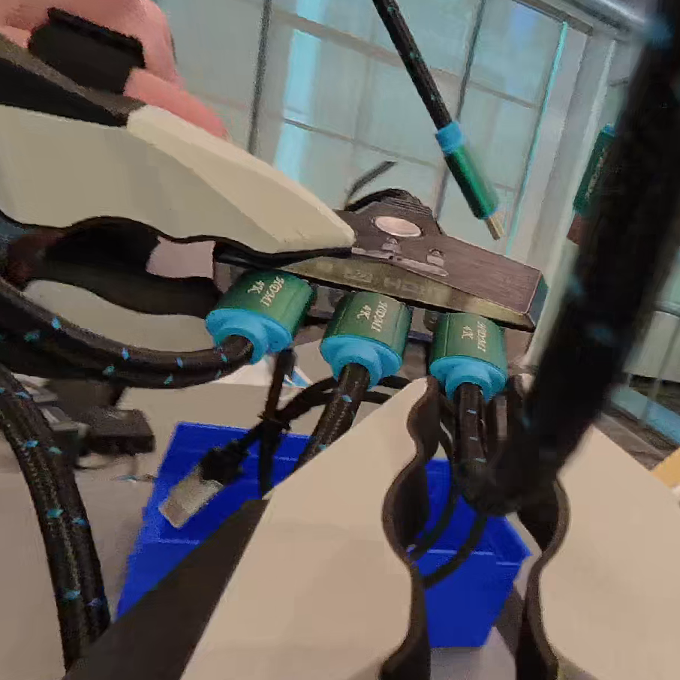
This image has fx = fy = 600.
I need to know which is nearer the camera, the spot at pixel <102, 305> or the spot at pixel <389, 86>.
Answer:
spot at pixel <102, 305>
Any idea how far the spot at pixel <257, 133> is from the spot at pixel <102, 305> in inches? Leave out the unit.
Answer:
204.1
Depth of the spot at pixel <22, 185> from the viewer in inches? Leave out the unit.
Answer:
6.7
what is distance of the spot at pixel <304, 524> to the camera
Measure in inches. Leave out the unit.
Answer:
3.5
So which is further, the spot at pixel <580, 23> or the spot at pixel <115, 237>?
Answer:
spot at pixel <580, 23>
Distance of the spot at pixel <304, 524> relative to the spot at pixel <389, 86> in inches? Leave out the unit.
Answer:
214.7
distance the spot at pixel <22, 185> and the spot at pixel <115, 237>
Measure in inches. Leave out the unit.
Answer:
1.4
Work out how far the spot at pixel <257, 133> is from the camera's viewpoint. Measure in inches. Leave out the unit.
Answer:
202.7
